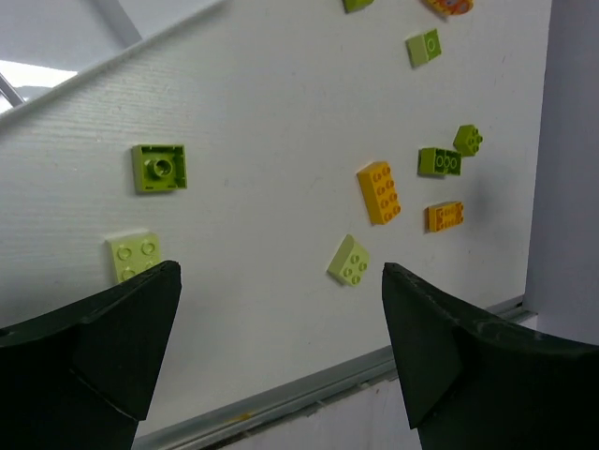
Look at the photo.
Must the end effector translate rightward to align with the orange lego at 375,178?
Yep
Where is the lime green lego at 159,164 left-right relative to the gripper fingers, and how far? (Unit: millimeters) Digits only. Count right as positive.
-92
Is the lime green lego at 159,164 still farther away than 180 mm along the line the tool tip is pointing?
Nope
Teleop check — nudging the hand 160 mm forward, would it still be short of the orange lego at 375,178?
Yep
